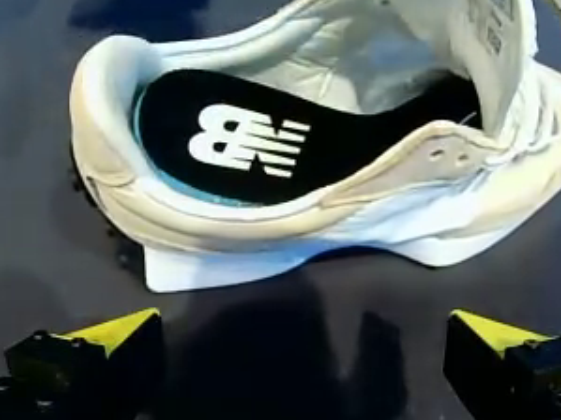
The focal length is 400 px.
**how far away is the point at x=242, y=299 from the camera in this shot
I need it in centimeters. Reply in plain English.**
Looking through the camera, the point at x=242, y=299 is about 20.2 cm away.

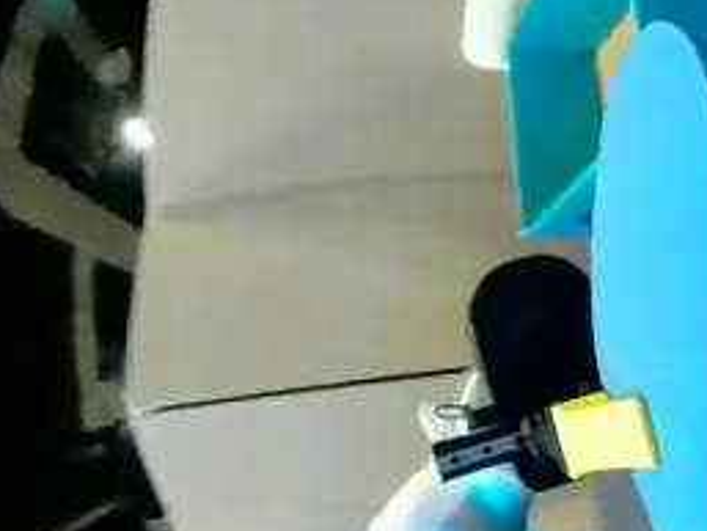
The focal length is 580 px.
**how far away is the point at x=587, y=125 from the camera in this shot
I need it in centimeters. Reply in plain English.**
Looking through the camera, the point at x=587, y=125 is about 75.5 cm away.

